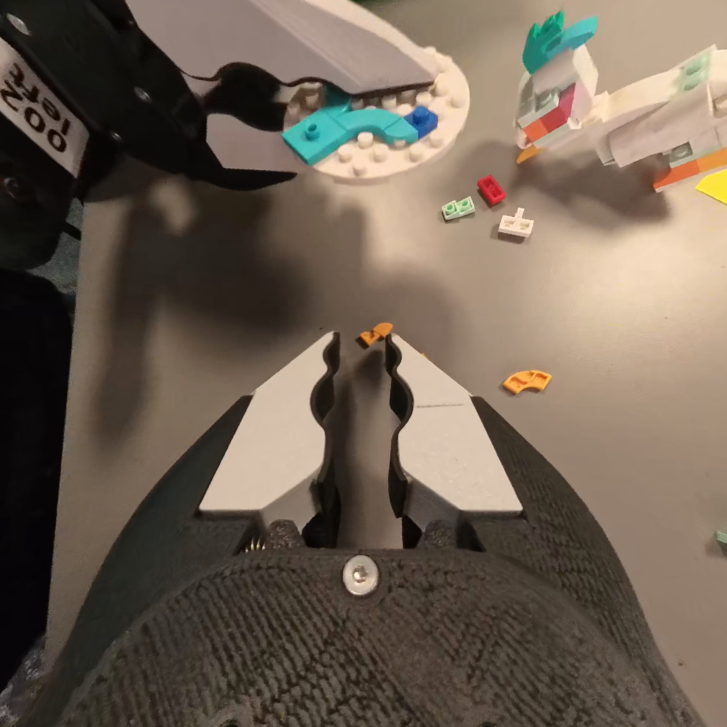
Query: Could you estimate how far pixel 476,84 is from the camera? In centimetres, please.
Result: 19.2 cm, roughly.
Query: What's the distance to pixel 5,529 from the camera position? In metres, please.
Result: Close to 0.184 m.
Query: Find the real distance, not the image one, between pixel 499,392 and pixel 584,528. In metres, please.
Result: Best guess: 0.093 m.
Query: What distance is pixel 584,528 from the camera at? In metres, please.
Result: 0.060 m, roughly.
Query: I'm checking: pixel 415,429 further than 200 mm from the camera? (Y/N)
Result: N
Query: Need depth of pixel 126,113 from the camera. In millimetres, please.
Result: Maybe 134 mm.
